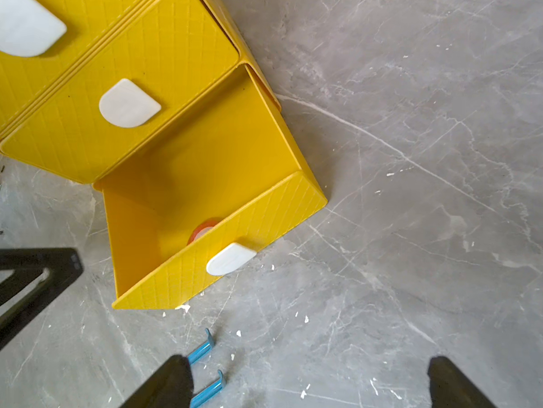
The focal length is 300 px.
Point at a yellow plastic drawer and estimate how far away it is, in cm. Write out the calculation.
Location: (172, 53)
Endpoints: (39, 167), (212, 18)
Size in the image = sqrt((212 - 39)^2 + (167 - 18)^2) = 228 px
Actual size: about 18.7 cm
Depth = focal length * actual size / size in the image = 300 * 18.7 / 228 = 24.6 cm
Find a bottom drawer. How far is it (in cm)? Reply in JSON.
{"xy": [223, 167], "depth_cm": 32.7}
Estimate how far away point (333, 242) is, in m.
0.257
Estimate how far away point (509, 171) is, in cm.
22.4
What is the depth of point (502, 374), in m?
0.188
